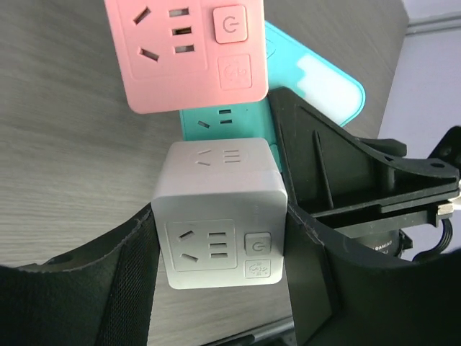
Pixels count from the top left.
Depth estimate for the pink socket cube seen at (189,53), please. [inches] Tell me briefly. -> 4.6 in or so.
Depth estimate for the plug seen at (220,200), please. [inches] Tell me briefly. -> 4.8 in or so.
How wide does the hand have to open to take the plug seen at (220,200) (inches)? Answer in a sentence. -> I'd say 2.3 in.
